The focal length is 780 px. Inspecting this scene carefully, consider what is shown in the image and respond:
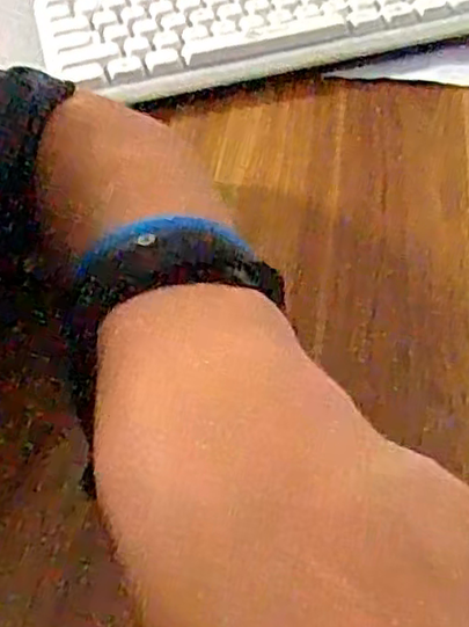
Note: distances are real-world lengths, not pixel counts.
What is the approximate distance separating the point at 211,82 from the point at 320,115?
7.0cm

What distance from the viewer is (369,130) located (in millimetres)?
476

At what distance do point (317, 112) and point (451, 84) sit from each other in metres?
0.089

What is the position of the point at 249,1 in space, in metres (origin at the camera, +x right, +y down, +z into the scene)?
(0.009, -0.202, 0.489)

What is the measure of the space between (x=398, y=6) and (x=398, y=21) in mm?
13

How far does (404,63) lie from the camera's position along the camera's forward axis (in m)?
0.480

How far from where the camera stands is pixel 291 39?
0.469 meters

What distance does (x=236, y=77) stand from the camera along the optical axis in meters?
0.464

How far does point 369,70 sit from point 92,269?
29.2 cm

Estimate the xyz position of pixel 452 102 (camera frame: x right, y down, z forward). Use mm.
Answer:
(137, -132, 474)

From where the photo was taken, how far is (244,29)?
0.474 m

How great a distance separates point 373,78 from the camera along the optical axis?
47.5cm

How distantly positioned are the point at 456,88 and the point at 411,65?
0.032 m

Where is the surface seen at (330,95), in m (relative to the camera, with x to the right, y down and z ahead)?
(0.059, -0.134, 0.468)

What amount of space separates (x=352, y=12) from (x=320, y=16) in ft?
0.069

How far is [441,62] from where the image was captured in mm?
481

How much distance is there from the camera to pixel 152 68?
45.8 cm

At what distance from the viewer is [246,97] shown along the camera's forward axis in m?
0.469
